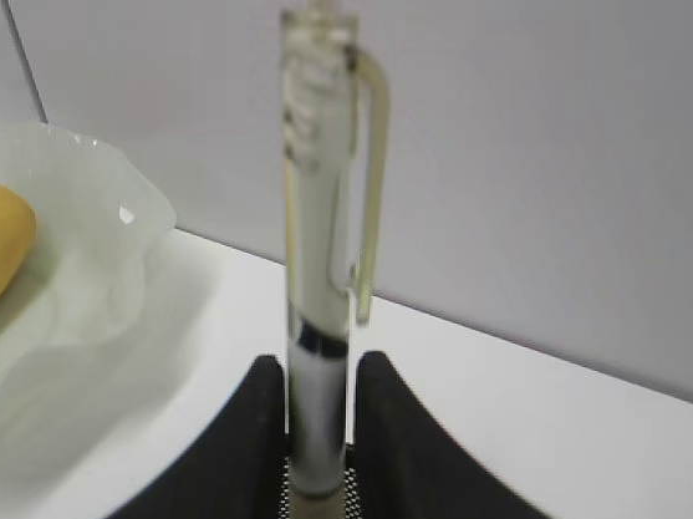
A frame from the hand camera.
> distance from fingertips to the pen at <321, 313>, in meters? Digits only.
0.027
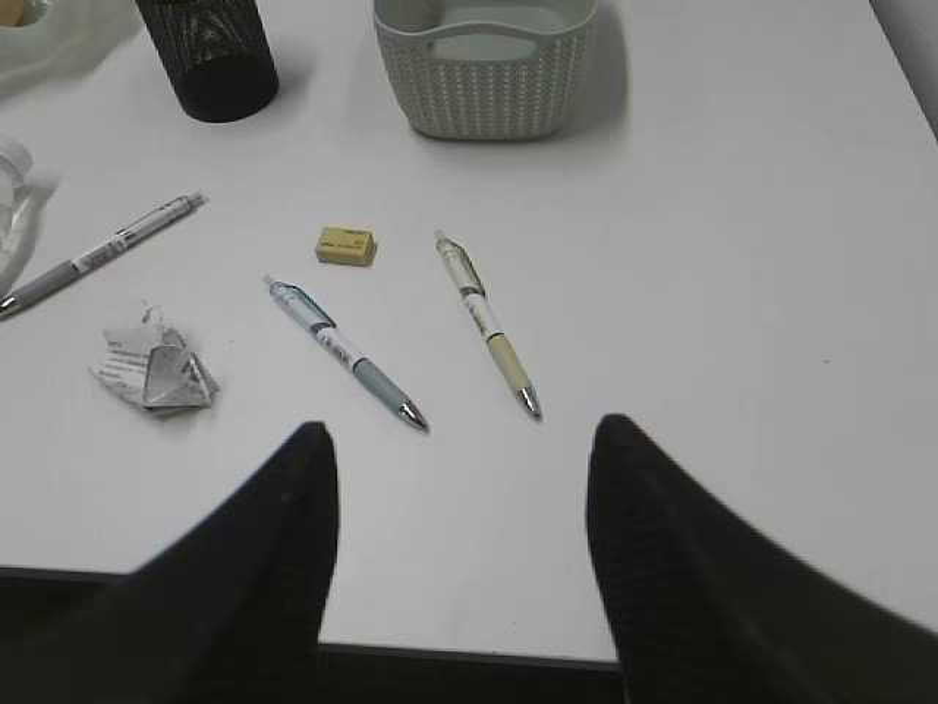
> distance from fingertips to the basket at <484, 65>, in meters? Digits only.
0.378
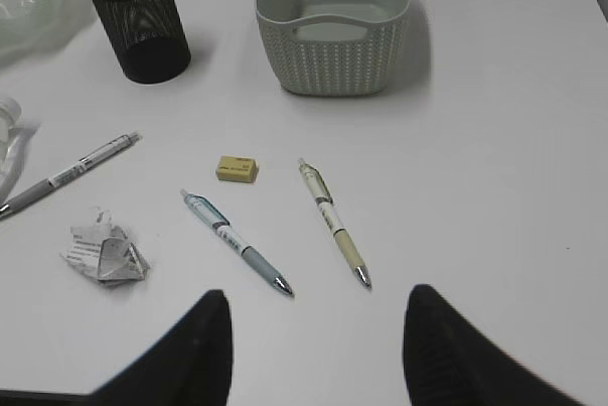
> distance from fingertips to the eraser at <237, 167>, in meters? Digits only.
0.341
